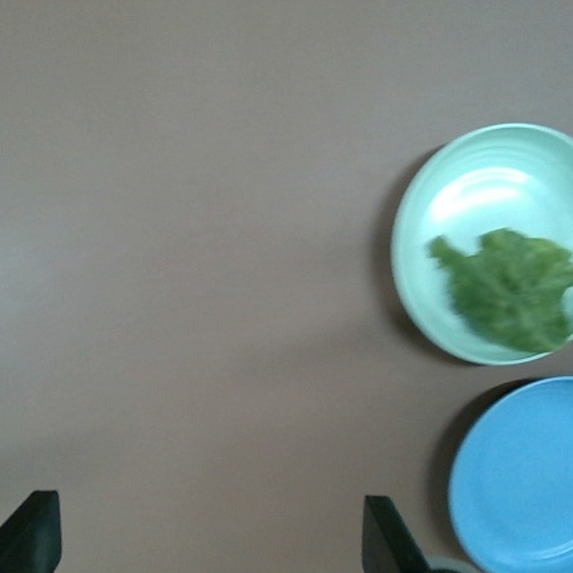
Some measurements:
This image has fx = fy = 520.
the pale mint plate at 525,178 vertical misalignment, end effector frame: Up by 163mm
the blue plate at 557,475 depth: 472mm
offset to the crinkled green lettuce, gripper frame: Right by 233mm / up by 71mm / forward by 278mm
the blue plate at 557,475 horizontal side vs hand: Right
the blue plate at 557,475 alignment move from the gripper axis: Right by 299mm / down by 103mm
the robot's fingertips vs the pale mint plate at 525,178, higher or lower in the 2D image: Lower
